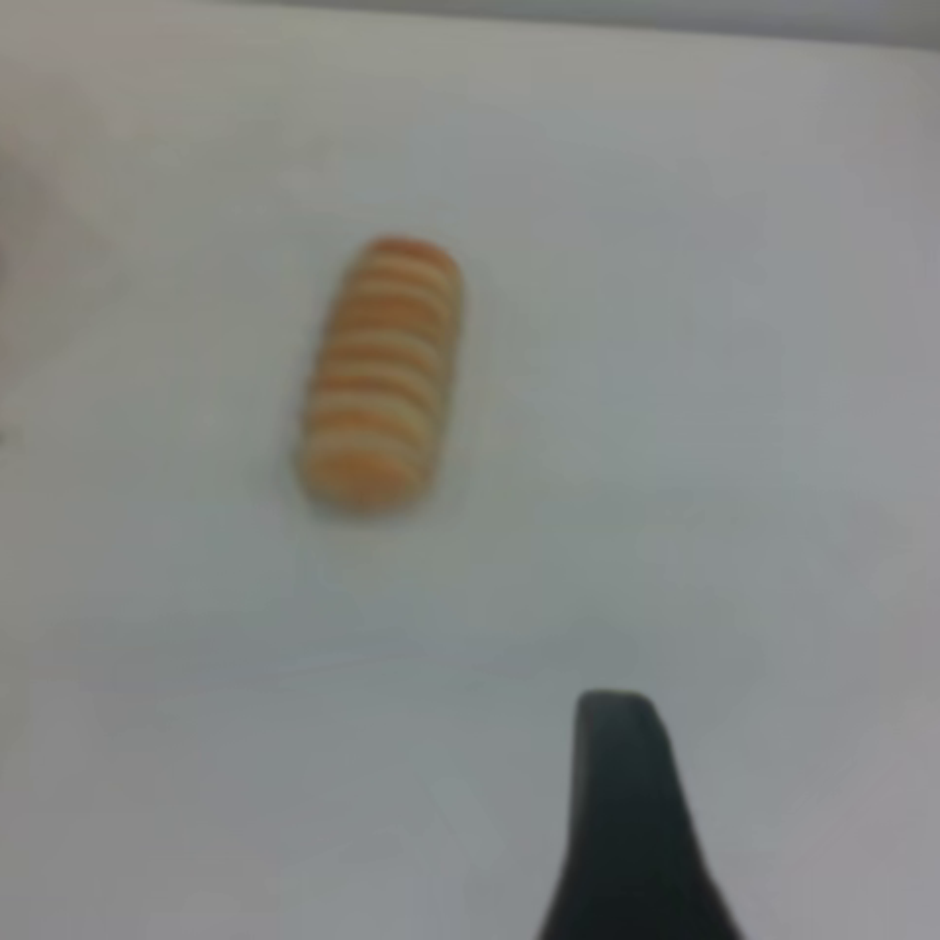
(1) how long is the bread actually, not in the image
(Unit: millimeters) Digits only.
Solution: 133
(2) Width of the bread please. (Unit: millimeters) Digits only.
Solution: 63
